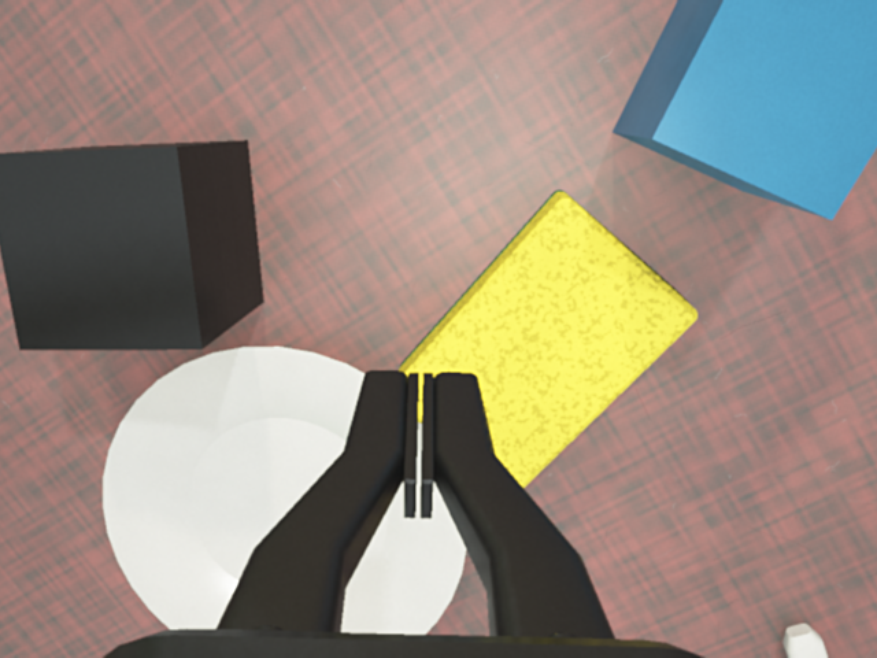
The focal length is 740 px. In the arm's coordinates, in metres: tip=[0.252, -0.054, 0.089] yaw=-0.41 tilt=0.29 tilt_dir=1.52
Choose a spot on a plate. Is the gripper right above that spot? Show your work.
Plate: pixel (243, 476)
Where the gripper would land: (459, 266)
Error right in the picture ≈ -0.092 m
Error up in the picture ≈ -0.095 m
Picture right, in the arm's axes = (cos(yaw), sin(yaw)) = (cos(-0.41), sin(-0.41)) = (0.917, -0.399)
Picture up, in the arm's axes = (-sin(yaw), cos(yaw)) = (0.399, 0.917)
Move = error right * picture right + error up * picture up = -0.092 * (0.917, -0.399) + (-0.095) * (0.399, 0.917) = (-0.122, -0.050) m
Goal = tip + move = (0.252, -0.054) + (-0.122, -0.050) = (0.130, -0.104) m
Distance to move = sqrt((-0.122)^2 + (-0.050)^2) = 0.132 m
Lined up (within 0.02 m)? 0.132 >= 0.02, so no
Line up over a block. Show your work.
Block: pixel (783, 89)
Where the gripper would land: (459, 266)
Error right in the picture ≈ 0.084 m
Error up in the picture ≈ 0.064 m
Picture right, in the arm's axes = (cos(yaw), sin(yaw)) = (cos(-0.41), sin(-0.41)) = (0.917, -0.399)
Picture up, in the arm's axes = (-sin(yaw), cos(yaw)) = (0.399, 0.917)
Move = error right * picture right + error up * picture up = 0.084 * (0.917, -0.399) + 0.064 * (0.399, 0.917) = (0.103, 0.025) m
Goal = tip + move = (0.252, -0.054) + (0.103, 0.025) = (0.355, -0.029) m
Distance to move = sqrt(0.103^2 + 0.025^2) = 0.106 m
Lined up before moving (within 0.02 m)? 0.106 >= 0.02, so no
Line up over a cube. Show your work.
Cube: pixel (126, 243)
Where the gripper would land: (459, 266)
Error right in the picture ≈ -0.102 m
Error up in the picture ≈ 0.017 m
Picture right, in the arm's axes = (cos(yaw), sin(yaw)) = (cos(-0.41), sin(-0.41)) = (0.917, -0.399)
Picture up, in the arm's axes = (-sin(yaw), cos(yaw)) = (0.399, 0.917)
Move = error right * picture right + error up * picture up = -0.102 * (0.917, -0.399) + 0.017 * (0.399, 0.917) = (-0.087, 0.056) m
Goal = tip + move = (0.252, -0.054) + (-0.087, 0.056) = (0.165, 0.002) m
Distance to move = sqrt((-0.087)^2 + 0.056^2) = 0.103 m
Lined up before moving (within 0.02 m)? 0.103 >= 0.02, so no
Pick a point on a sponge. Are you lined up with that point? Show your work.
Sponge: pixel (554, 332)
Where the gripper would land: (459, 266)
Error right in the picture ≈ 0.036 m
Error up in the picture ≈ -0.015 m
Picture right, in the arm's axes = (cos(yaw), sin(yaw)) = (cos(-0.41), sin(-0.41)) = (0.917, -0.399)
Picture up, in the arm's axes = (-sin(yaw), cos(yaw)) = (0.399, 0.917)
Move = error right * picture right + error up * picture up = 0.036 * (0.917, -0.399) + (-0.015) * (0.399, 0.917) = (0.027, -0.028) m
Goal = tip + move = (0.252, -0.054) + (0.027, -0.028) = (0.279, -0.082) m
Distance to move = sqrt(0.027^2 + (-0.028)^2) = 0.039 m
Lined up (within 0.02 m)? 0.039 >= 0.02, so no
